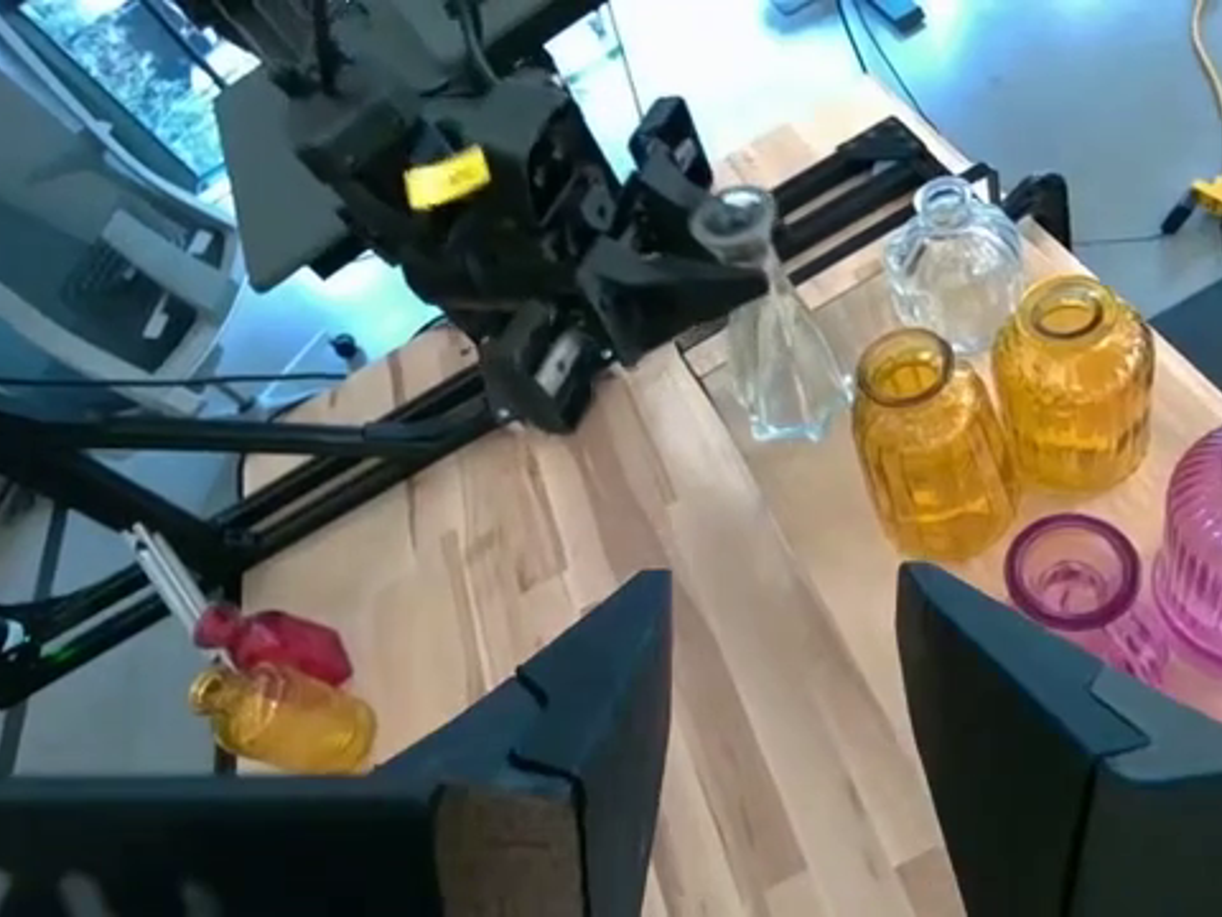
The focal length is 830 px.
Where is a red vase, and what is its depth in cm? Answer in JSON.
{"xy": [271, 635], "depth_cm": 61.5}
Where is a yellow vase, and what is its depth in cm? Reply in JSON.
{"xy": [1075, 352], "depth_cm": 31.1}
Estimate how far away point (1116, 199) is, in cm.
173.1
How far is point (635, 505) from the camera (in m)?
0.653
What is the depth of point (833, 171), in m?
0.758
